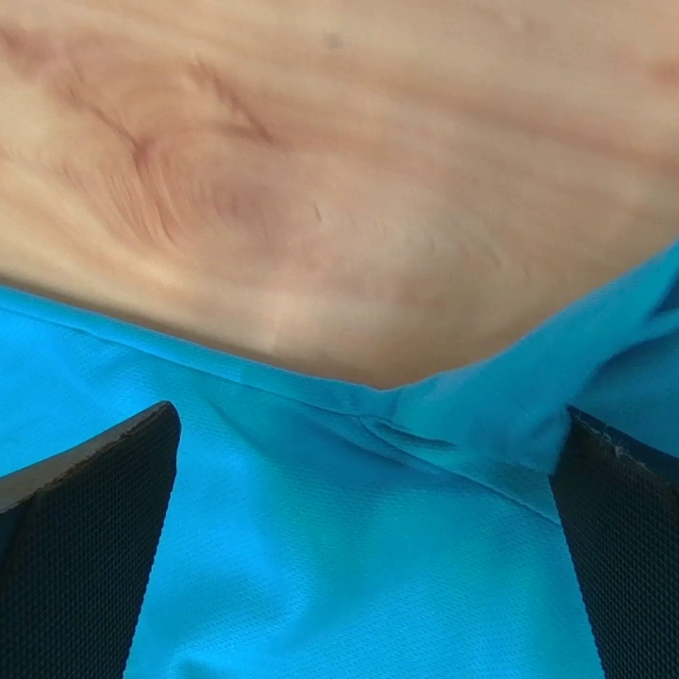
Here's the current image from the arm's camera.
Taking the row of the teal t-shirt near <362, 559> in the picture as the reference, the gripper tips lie above it.
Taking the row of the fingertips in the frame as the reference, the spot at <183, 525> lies below it.
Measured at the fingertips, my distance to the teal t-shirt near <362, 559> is 5.1 cm.
